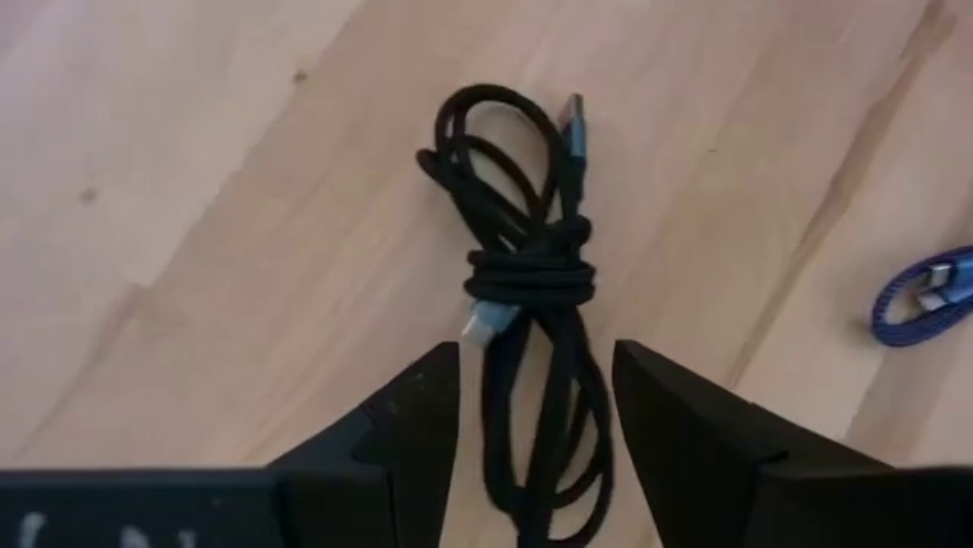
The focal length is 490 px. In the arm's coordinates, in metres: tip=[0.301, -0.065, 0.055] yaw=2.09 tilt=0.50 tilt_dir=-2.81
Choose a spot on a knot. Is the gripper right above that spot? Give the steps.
Knot: at (538, 276)
Going straight down, the gripper lands at: (505, 359)
Offset right in the image ~ 0.010 m
Offset up in the image ~ 0.027 m
Image right, in the arm's axes = (cos(yaw), sin(yaw)) = (cos(2.09), sin(2.09)) = (-0.496, 0.868)
Image up, in the arm's axes = (-sin(yaw), cos(yaw)) = (-0.868, -0.496)
Move = offset right * image right + offset up * image up = 0.010 * (-0.496, 0.868) + 0.027 * (-0.868, -0.496) = (-0.028, -0.005) m
Target = tip + move = (0.301, -0.065) + (-0.028, -0.005) = (0.273, -0.070) m
Distance to move = sqrt((-0.028)**2 + (-0.005)**2) = 0.028 m
Lined up (within 0.02 m)? 0.028 >= 0.02, so no
